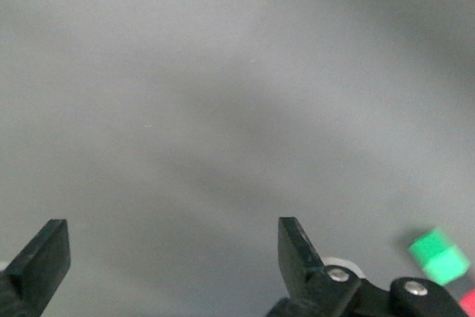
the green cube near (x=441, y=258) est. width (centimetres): 5
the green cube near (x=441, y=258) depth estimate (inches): 17
